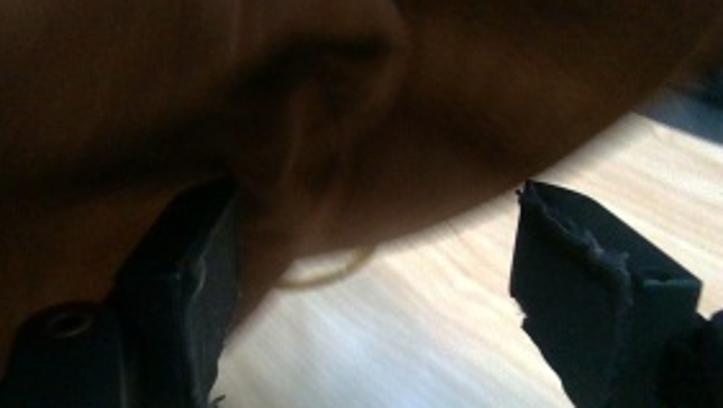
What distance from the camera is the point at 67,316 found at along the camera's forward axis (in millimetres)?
66

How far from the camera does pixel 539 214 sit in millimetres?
93

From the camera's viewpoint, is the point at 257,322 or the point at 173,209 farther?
the point at 257,322

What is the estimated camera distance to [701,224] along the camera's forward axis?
42.7 cm

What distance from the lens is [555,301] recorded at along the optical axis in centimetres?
9.0

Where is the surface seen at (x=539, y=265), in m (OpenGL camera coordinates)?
(0.029, -0.010, -0.094)

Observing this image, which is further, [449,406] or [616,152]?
[616,152]

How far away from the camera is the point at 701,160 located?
49.0 centimetres

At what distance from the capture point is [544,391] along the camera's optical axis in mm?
320

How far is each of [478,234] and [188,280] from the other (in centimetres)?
37.1

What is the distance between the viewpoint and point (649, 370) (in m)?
0.08

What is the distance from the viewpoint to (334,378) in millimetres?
329

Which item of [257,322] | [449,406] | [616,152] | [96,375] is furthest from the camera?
[616,152]

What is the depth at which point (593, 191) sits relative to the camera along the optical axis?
46.2 cm

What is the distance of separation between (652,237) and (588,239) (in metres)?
0.38

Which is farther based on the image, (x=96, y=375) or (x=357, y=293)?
(x=357, y=293)

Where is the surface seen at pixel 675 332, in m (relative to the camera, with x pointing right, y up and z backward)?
(0.040, -0.016, -0.074)

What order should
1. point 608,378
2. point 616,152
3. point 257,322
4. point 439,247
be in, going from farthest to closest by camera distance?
point 616,152 → point 439,247 → point 257,322 → point 608,378

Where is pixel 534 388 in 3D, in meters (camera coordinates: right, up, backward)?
(0.097, -0.104, -0.323)

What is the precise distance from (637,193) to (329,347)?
0.922 ft

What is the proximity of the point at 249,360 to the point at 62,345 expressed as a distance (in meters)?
0.29

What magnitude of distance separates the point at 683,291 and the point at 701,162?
48.6 centimetres
